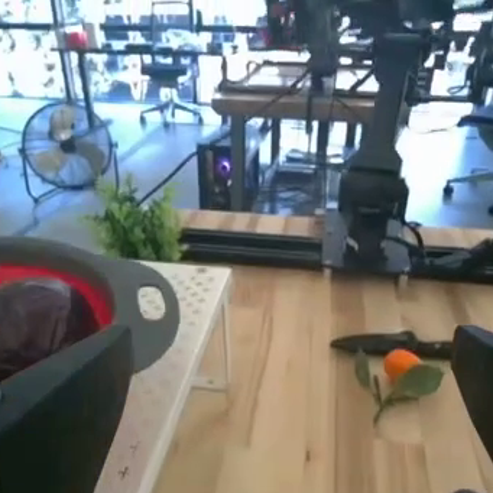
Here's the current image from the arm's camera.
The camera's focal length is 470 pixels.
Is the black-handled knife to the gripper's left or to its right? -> right
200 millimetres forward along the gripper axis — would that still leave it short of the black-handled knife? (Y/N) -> Y
